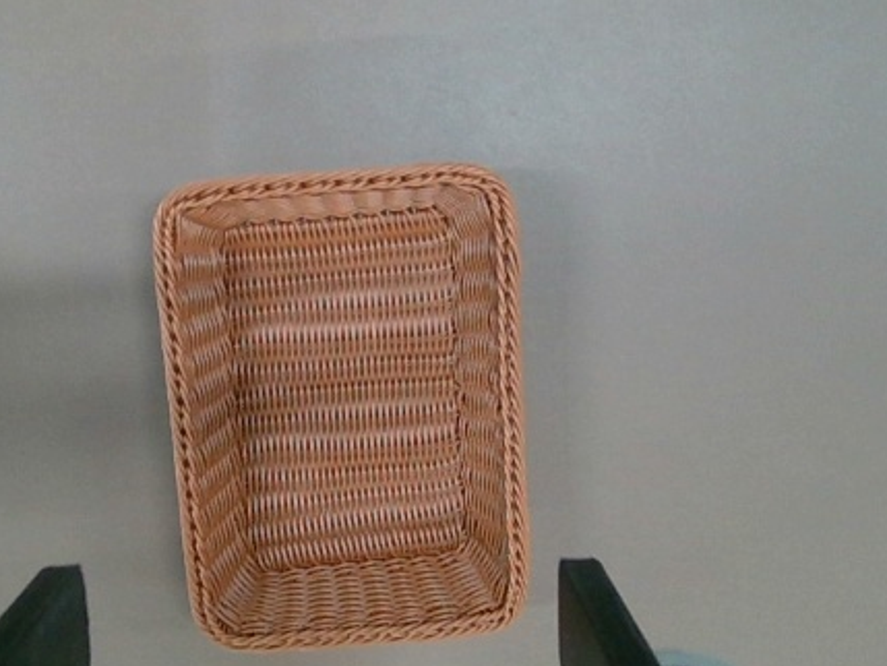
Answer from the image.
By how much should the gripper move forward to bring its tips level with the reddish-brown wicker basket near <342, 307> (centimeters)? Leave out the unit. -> 44
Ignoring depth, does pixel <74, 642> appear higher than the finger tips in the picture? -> no
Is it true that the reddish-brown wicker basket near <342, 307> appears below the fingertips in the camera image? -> no
